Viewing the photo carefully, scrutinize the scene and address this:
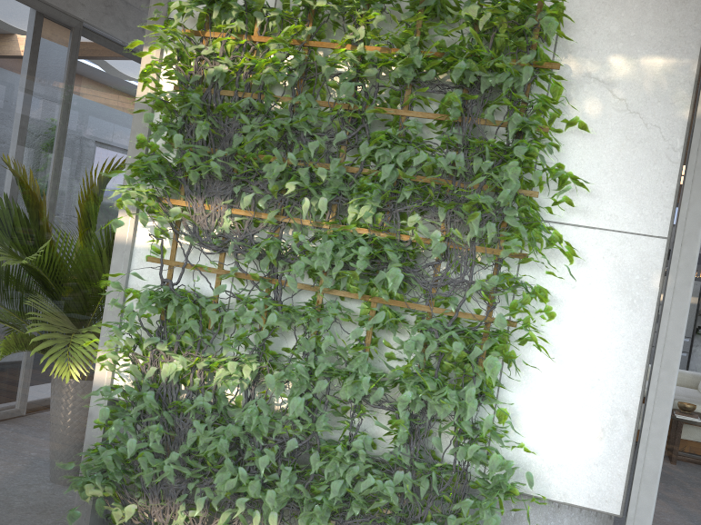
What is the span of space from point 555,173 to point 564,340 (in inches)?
22.4

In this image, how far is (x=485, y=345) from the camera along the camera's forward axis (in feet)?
8.66

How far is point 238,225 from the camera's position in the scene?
298cm

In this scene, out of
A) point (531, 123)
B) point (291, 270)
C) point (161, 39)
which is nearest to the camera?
point (531, 123)

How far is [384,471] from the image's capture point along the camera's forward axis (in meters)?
2.76

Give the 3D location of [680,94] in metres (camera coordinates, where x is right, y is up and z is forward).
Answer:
(1.09, 0.55, 2.62)

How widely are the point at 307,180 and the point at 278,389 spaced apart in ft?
2.39

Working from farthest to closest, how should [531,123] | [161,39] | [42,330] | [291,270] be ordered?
[42,330] > [161,39] > [291,270] > [531,123]

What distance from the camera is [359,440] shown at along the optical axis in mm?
2738

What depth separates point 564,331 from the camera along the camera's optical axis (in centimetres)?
271

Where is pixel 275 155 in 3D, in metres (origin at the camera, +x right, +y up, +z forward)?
(-0.26, 0.37, 2.78)

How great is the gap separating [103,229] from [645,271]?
6.88 feet

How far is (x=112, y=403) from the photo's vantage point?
129 inches

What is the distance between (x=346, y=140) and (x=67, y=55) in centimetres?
136

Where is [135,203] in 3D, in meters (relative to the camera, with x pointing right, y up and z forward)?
(-0.79, 0.22, 3.00)

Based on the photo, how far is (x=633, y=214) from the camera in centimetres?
265

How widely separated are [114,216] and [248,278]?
0.77 metres

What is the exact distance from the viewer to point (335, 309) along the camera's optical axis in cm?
277

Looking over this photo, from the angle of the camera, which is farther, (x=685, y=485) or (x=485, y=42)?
(x=485, y=42)

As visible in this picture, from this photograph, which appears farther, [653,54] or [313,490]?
[313,490]

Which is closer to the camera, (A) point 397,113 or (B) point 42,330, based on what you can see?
(A) point 397,113

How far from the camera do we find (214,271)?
9.75 ft

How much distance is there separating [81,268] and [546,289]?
189 cm
